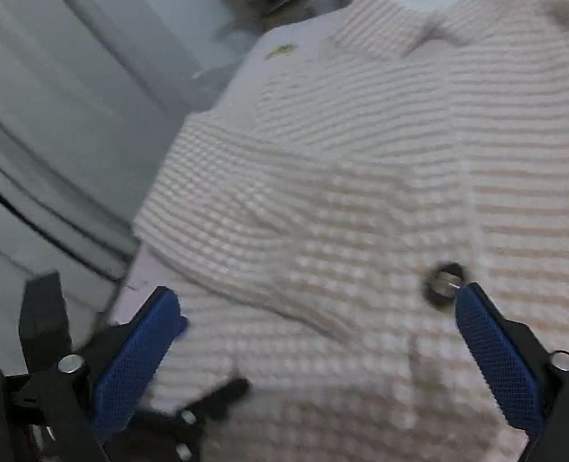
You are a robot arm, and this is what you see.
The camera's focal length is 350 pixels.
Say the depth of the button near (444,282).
~17.5 centimetres
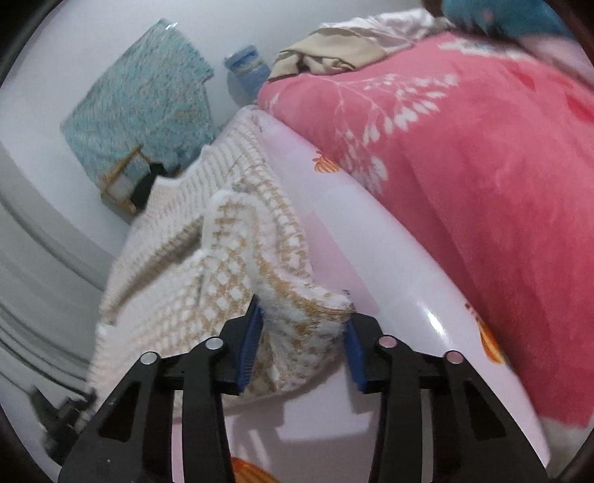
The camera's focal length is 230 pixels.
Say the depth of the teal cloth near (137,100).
~111.7 centimetres
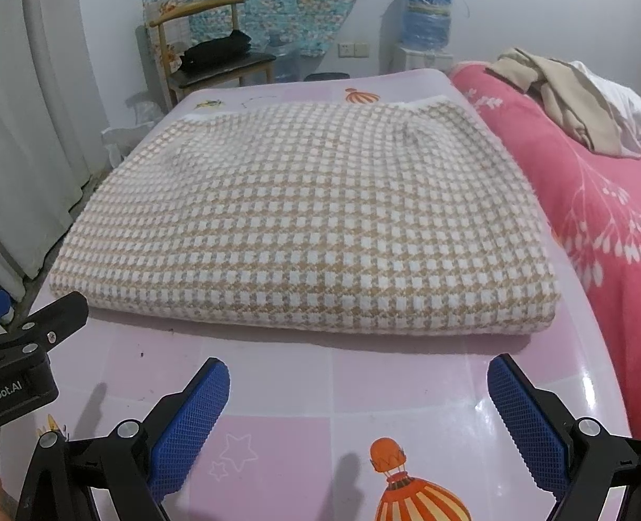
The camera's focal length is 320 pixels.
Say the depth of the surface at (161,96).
~159.4 centimetres
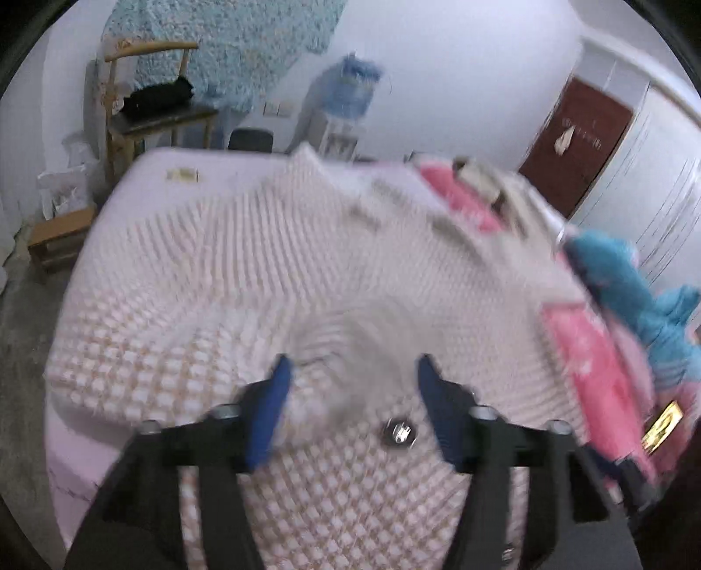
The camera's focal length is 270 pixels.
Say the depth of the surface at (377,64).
~115.1 centimetres
